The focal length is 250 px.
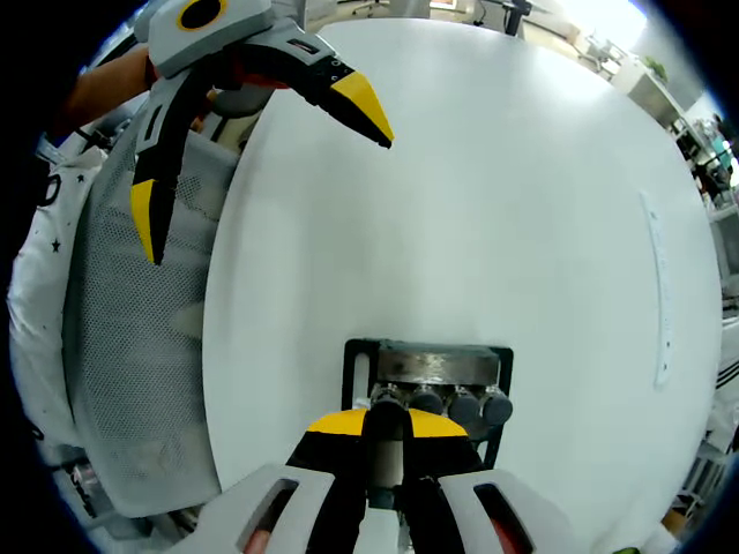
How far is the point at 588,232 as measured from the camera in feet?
0.620

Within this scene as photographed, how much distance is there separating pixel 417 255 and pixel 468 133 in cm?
15.7

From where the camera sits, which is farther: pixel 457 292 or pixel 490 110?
pixel 490 110

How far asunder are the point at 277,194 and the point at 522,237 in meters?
0.238

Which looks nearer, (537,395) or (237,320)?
(537,395)

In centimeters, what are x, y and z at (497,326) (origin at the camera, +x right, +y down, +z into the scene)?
(9.6, 2.7, 18.6)

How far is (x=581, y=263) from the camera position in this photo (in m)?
0.186

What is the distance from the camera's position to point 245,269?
0.679 ft

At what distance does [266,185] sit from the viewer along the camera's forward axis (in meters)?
0.218

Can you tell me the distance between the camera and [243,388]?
7.60 inches

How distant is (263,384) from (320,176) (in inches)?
8.02

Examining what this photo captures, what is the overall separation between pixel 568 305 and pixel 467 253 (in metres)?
0.115

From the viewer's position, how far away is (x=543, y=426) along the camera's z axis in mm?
169

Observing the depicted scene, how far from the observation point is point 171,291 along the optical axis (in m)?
0.194

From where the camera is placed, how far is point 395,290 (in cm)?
19.5

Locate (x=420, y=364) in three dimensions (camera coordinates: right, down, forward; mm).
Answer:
(24, 43, 144)

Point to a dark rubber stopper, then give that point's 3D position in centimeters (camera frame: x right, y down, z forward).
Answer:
(387, 404), at (0.3, 5.6, 11.6)

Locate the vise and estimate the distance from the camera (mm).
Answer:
[358,358], 188 mm

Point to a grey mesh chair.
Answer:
(137, 371)
